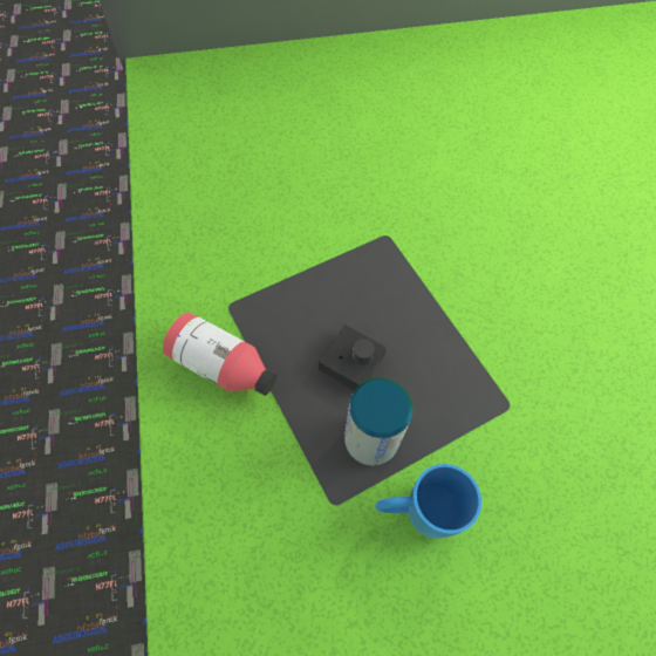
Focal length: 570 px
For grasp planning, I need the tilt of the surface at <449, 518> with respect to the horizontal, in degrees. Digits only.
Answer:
0
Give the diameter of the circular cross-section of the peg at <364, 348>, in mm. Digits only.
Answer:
26
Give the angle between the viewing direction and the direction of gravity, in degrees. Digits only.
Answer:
27
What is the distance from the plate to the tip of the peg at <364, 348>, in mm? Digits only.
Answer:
21
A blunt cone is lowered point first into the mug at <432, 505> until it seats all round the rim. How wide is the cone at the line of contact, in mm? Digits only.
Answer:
64
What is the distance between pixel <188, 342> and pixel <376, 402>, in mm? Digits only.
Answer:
246
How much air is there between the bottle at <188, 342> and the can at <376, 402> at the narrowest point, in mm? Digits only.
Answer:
103
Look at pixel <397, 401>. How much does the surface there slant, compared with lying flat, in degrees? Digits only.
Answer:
0
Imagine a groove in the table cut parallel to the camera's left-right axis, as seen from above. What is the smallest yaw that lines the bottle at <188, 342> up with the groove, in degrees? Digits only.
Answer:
30
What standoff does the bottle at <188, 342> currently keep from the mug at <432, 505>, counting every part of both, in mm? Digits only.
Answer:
182
